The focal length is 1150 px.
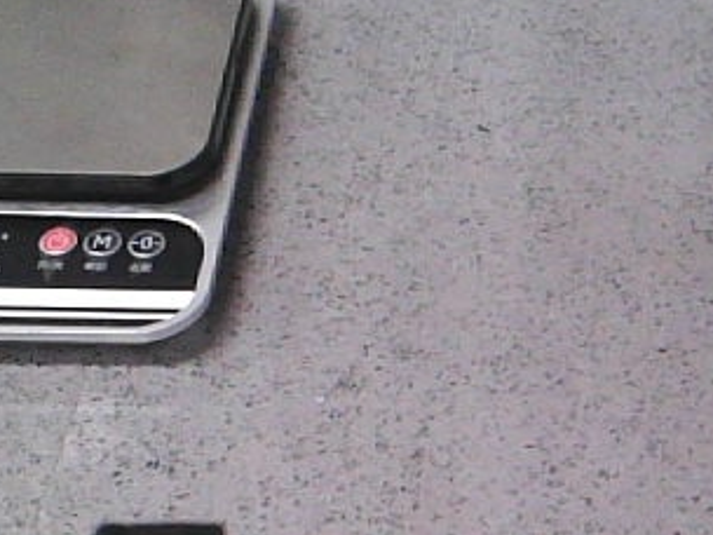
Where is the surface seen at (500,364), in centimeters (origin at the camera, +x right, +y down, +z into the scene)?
(4.7, 3.2, 37.6)

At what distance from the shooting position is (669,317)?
15.12 inches

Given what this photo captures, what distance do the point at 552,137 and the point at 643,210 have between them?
52mm

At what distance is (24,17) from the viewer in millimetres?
460

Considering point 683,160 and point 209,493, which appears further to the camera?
point 683,160

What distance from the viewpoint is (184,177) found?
0.401 metres

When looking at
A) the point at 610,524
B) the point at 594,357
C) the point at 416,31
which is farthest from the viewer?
the point at 416,31

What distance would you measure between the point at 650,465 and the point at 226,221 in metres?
0.164

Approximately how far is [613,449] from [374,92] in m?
0.193

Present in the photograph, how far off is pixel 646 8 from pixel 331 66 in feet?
0.469

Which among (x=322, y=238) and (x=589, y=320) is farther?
(x=322, y=238)

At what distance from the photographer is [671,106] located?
46.0 centimetres

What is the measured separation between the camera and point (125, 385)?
14.95 inches

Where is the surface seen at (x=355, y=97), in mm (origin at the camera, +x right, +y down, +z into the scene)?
(0, -69, 474)

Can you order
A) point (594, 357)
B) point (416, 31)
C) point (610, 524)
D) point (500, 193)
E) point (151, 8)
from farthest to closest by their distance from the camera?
1. point (416, 31)
2. point (151, 8)
3. point (500, 193)
4. point (594, 357)
5. point (610, 524)

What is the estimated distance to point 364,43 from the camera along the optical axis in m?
0.500

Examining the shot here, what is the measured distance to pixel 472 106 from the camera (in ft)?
1.531

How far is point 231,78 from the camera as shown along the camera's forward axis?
0.433m

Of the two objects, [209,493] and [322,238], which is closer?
[209,493]

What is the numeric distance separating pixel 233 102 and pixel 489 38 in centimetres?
12.3

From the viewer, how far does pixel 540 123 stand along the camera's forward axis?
1.501ft

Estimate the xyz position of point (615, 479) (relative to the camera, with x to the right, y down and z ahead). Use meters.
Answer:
(0.078, 0.064, 0.343)

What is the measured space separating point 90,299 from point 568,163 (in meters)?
0.184
